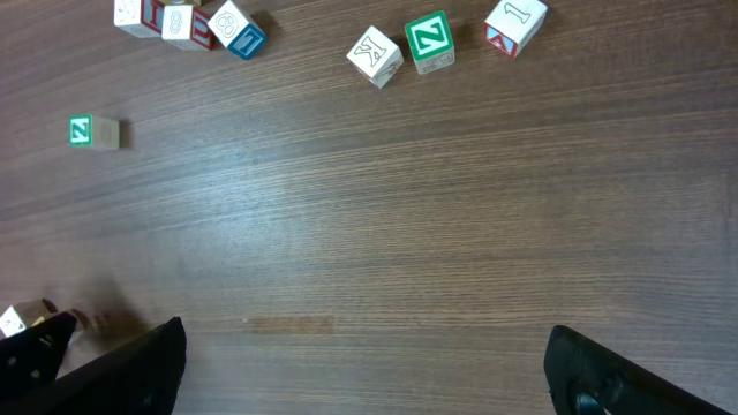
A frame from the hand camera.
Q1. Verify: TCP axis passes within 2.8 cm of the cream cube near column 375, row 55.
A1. No

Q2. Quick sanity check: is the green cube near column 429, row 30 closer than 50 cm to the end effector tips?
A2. Yes

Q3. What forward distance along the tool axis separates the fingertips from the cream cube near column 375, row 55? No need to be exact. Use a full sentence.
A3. Projected onto the approach axis, the distance from the fingertips to the cream cube near column 375, row 55 comes to 23 cm.

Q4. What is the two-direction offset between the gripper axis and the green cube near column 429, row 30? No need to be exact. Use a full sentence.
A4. The alignment correction needed for the green cube near column 429, row 30 in the gripper's own frame is 4 cm right and 8 cm up.

